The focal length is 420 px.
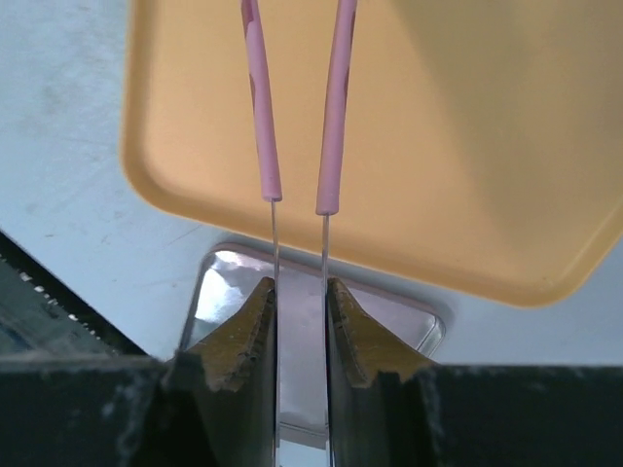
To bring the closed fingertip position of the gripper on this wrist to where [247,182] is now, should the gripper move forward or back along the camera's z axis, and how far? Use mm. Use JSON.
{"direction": "forward", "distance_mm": 114}

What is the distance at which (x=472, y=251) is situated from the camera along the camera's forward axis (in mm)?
286

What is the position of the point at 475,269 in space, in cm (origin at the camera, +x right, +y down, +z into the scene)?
(11.4, 2.5, 29.3)

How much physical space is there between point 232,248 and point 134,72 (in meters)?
0.123

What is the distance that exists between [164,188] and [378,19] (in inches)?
6.29

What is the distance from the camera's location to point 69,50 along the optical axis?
0.227m

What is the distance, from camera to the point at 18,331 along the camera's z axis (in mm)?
336

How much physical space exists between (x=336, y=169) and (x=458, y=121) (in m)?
0.142

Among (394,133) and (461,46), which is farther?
(394,133)

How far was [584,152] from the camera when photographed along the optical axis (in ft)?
0.813

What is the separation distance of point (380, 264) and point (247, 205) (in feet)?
0.317

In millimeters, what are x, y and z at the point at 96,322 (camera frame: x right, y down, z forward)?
(-173, 72, 333)

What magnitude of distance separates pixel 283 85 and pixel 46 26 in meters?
0.132

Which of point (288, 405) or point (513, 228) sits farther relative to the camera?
point (288, 405)

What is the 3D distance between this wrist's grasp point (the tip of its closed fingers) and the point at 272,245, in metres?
0.140

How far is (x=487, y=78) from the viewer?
0.229 metres

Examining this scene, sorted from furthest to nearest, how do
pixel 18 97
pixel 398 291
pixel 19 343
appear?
pixel 19 343 > pixel 398 291 > pixel 18 97

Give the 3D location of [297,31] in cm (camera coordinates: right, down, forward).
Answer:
(-0.7, -10.6, 21.9)

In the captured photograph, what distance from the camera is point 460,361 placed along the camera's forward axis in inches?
13.47

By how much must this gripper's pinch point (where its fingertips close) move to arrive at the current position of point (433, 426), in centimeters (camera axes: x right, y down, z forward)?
(1.5, 0.0, -11.0)

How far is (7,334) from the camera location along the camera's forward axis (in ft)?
1.099

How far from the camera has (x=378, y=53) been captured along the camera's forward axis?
0.734ft

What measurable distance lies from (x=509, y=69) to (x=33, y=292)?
14.09 inches

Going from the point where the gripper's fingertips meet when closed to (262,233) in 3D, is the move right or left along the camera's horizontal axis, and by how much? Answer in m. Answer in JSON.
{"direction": "left", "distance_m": 0.029}

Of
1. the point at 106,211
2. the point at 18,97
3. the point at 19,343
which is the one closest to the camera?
the point at 18,97

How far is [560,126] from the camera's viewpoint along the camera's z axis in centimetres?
24.1

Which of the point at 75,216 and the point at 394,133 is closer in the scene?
the point at 394,133
